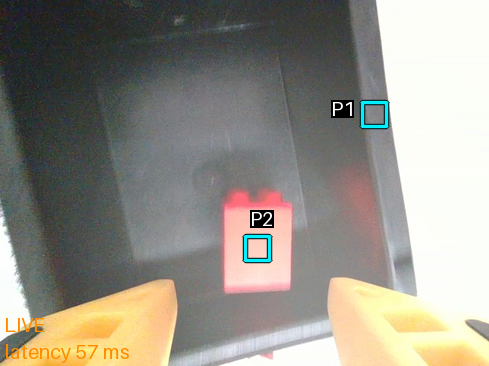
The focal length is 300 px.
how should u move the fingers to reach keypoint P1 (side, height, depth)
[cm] 3.9 cm right / 5.0 cm up / 2.5 cm forward.
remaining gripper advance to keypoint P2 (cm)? ~3.8 cm.
